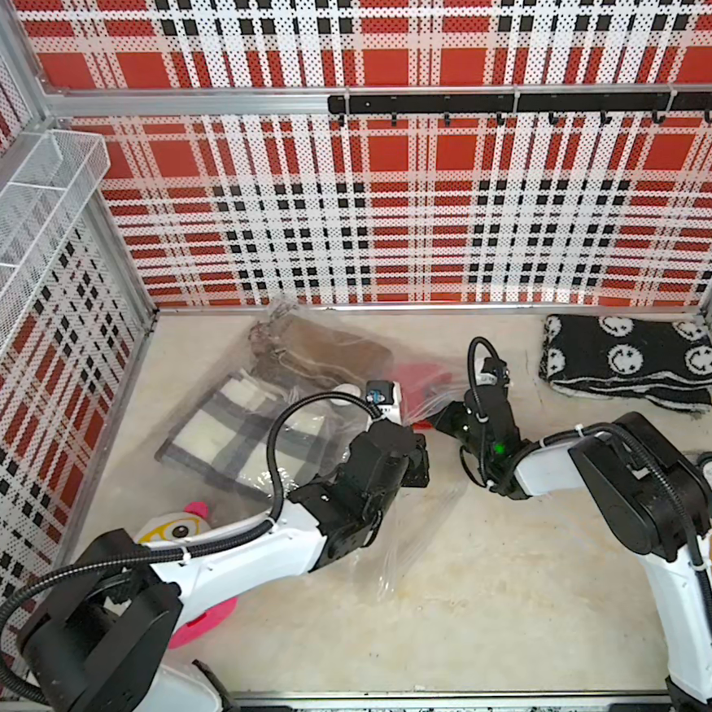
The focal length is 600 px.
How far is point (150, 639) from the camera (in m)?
0.425
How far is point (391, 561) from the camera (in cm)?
79.7
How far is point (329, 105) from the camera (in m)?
0.899
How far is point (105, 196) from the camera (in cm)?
105.7
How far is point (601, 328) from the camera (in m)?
1.118
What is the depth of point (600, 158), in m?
1.025
